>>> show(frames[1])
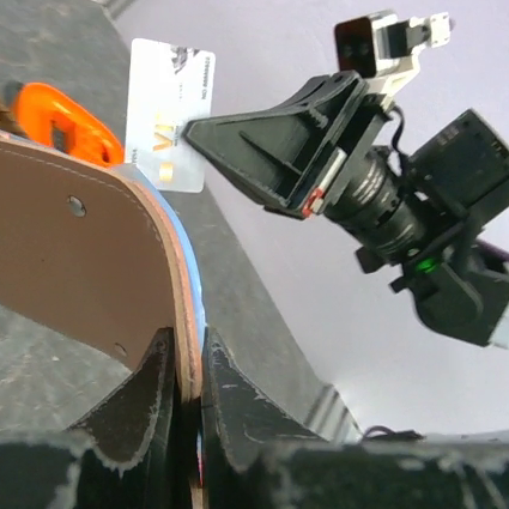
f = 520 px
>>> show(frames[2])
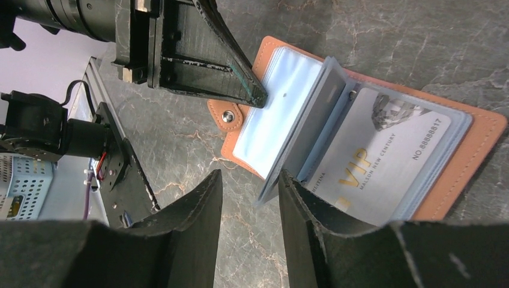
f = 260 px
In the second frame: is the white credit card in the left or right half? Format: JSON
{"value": "right"}
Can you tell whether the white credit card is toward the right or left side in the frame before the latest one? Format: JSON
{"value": "left"}
